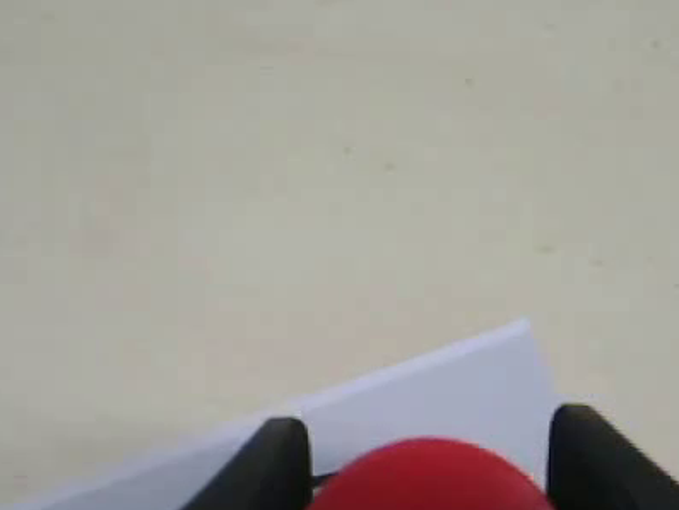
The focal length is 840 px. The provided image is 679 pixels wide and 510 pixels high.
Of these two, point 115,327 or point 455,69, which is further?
point 455,69

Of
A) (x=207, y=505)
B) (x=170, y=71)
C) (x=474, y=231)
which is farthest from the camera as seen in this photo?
(x=170, y=71)

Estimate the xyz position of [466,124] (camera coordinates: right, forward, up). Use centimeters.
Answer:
(3.3, 22.0, 3.4)

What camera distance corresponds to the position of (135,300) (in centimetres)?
20.7

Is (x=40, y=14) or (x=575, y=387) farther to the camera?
(x=40, y=14)

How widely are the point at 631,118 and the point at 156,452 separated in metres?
0.144

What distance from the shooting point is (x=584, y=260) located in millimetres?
203

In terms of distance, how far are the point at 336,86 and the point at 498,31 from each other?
0.155 feet

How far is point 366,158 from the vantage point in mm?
218

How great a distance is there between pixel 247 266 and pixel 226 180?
0.080ft

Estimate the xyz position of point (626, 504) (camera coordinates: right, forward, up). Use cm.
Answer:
(3.0, 8.5, -2.6)

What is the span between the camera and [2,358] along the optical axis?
0.204 meters

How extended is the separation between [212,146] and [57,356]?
0.065 meters

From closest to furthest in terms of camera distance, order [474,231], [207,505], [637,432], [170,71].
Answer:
[207,505] < [637,432] < [474,231] < [170,71]

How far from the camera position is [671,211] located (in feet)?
0.679

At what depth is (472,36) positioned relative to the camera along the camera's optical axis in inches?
9.05

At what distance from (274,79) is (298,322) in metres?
0.069

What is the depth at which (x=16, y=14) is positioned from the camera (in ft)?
0.790

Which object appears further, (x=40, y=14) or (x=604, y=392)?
(x=40, y=14)

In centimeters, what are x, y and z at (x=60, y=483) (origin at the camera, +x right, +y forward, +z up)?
(-6.2, 19.2, -5.1)

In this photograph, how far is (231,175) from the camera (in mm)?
218

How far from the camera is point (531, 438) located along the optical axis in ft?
0.616

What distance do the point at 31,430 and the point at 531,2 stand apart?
0.553 feet
